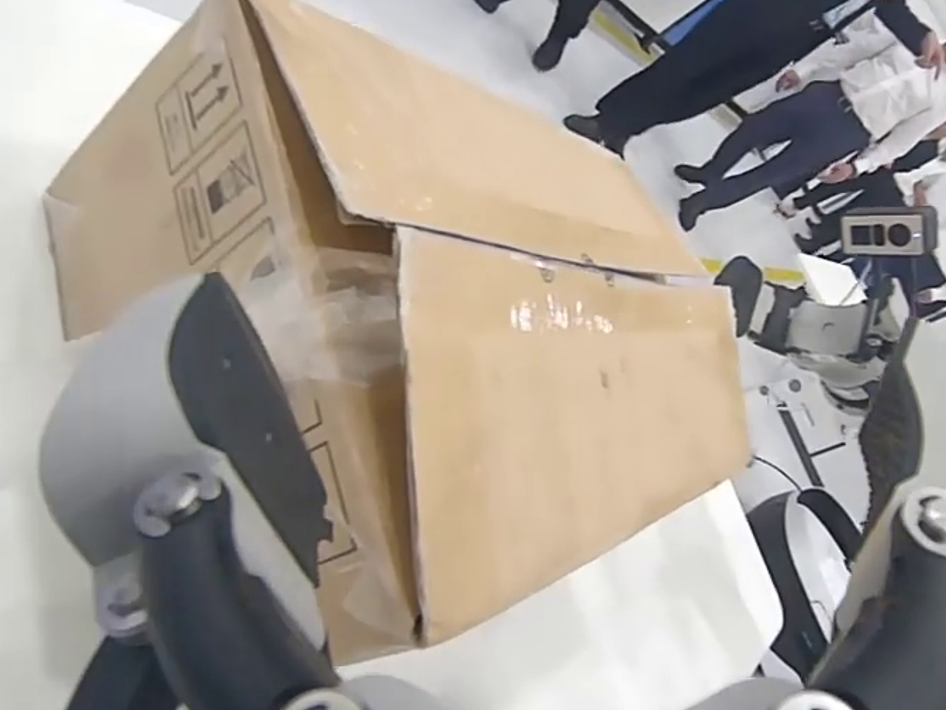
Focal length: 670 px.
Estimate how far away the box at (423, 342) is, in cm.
25.6
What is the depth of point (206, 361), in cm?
9.6
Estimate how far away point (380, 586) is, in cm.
18.6
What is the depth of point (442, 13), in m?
2.189
